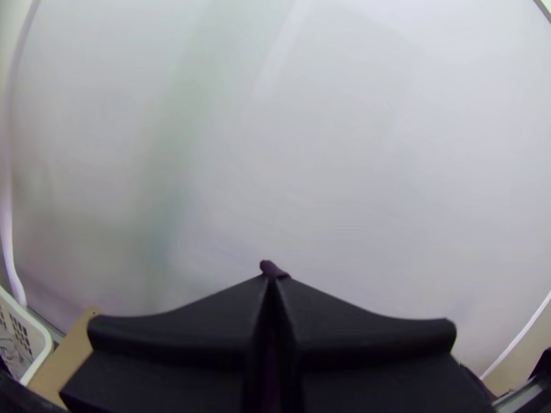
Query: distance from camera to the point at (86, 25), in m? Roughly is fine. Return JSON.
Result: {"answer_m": 0.33}
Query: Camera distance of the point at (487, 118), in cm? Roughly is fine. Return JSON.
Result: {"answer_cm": 40}
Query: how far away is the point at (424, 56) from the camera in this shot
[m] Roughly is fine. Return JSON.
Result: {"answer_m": 0.37}
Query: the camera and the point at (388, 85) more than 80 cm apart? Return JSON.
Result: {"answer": false}
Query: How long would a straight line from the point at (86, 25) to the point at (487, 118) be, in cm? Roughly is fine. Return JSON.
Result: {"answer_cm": 85}
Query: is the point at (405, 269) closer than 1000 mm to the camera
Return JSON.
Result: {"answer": true}
